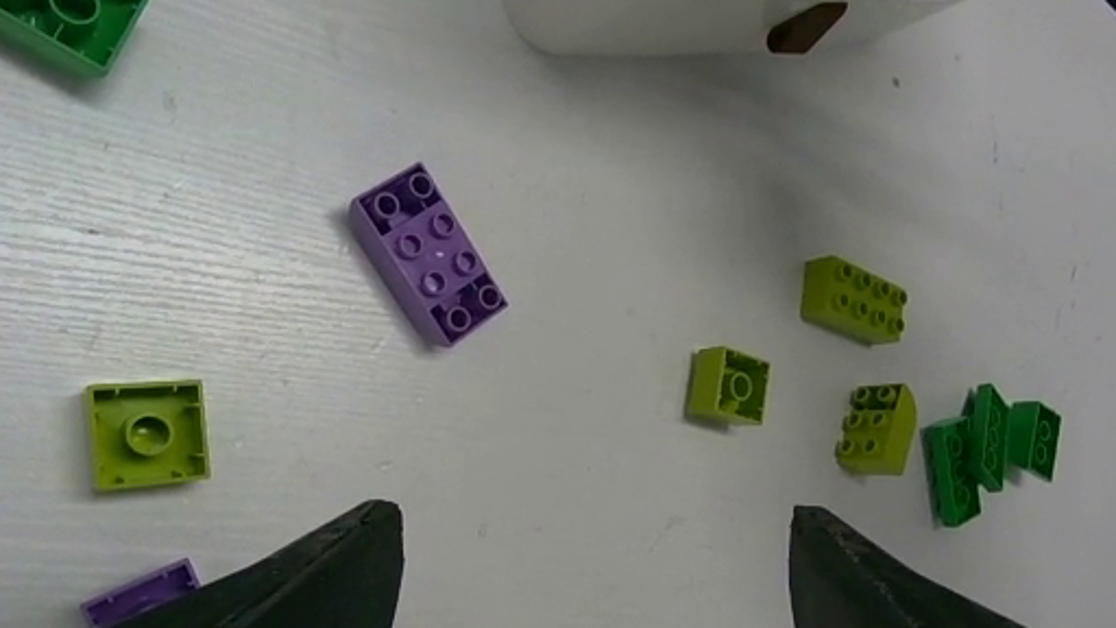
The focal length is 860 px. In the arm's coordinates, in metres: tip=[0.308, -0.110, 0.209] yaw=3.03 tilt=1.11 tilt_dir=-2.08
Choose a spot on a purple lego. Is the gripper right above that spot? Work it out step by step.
Purple lego: pixel (413, 238)
Going straight down, the gripper lands at: (270, 511)
Error right in the image ≈ 0.040 m
Error up in the image ≈ 0.100 m
Image right, in the arm's axes = (cos(yaw), sin(yaw)) = (cos(3.03), sin(3.03)) = (-0.994, 0.111)
Image up, in the arm's axes = (-sin(yaw), cos(yaw)) = (-0.111, -0.994)
Move = error right × image right + error up × image up = 0.040 × (-0.994, 0.111) + 0.100 × (-0.111, -0.994) = (-0.051, -0.095) m
Goal = tip + move = (0.308, -0.110) + (-0.051, -0.095) = (0.257, -0.205) m
Distance to move = √((-0.051)² + (-0.095)²) = 0.108 m
Lined up (within 0.02 m)? 0.108 ≥ 0.02, so no
